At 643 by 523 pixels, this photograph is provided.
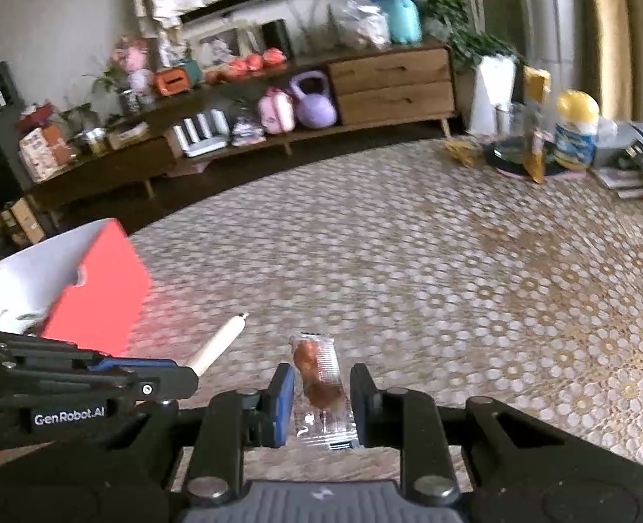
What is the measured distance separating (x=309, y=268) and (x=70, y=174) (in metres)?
2.13

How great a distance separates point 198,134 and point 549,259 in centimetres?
189.5

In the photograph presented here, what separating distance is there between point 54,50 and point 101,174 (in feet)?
3.11

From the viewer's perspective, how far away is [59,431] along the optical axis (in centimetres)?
11.9

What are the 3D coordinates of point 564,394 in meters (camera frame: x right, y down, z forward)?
(0.192, 0.102, 0.246)

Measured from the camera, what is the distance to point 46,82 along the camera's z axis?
1834 mm

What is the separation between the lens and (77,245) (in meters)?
0.45

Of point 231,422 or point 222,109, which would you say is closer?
point 231,422

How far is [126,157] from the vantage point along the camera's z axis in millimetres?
1816

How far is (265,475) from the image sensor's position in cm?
25.9

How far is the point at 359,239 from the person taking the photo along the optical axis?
45.6cm

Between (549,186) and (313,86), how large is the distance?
1389 millimetres

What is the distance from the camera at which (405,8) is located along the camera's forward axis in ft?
4.46

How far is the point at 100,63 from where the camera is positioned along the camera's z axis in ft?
5.84

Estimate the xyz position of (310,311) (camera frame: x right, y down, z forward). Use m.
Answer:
(-0.011, 0.050, 0.384)

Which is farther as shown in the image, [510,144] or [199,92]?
[199,92]

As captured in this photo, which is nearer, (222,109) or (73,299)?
(73,299)
